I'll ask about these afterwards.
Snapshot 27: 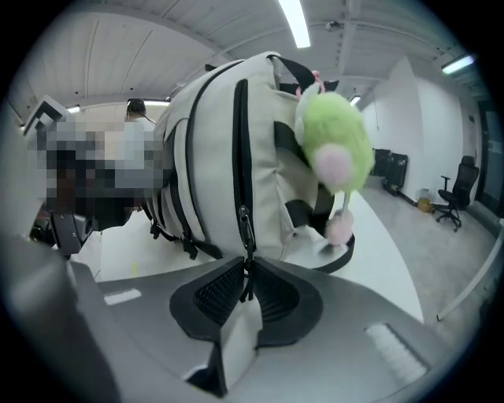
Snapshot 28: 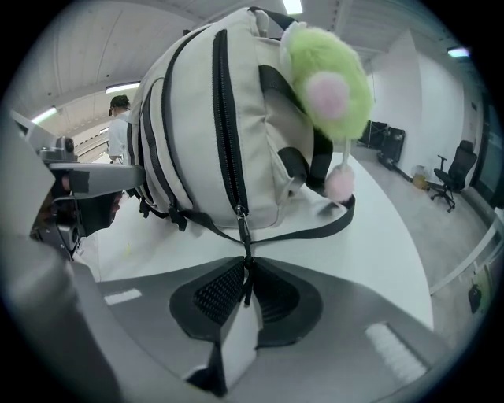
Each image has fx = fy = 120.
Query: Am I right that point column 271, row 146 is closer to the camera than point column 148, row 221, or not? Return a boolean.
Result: true
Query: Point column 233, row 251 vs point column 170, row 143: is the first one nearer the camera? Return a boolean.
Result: false
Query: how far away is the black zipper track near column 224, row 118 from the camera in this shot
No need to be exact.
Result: 4 inches
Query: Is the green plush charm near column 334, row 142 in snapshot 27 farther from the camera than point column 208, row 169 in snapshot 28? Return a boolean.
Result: false
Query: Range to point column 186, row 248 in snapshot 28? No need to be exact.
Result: 5 inches
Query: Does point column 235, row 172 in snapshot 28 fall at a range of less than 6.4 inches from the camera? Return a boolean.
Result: true
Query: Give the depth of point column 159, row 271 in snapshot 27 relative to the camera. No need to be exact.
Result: 6 inches
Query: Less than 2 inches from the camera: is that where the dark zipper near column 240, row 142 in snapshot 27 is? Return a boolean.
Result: false
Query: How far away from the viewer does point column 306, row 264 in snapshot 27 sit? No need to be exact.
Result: 5 inches
